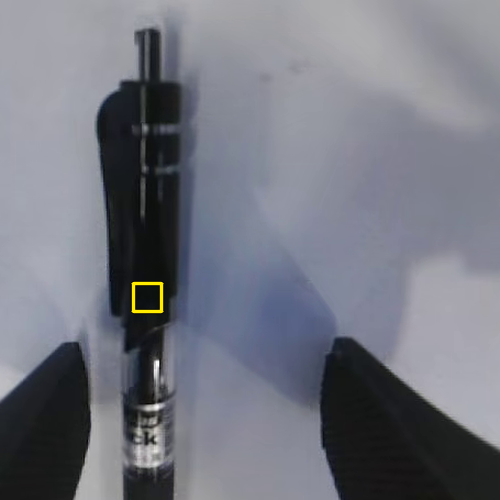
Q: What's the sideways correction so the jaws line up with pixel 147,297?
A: 0.011 metres left
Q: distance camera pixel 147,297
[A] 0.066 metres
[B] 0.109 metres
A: [B] 0.109 metres
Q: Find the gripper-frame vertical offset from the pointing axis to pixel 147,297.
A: 0.018 metres up
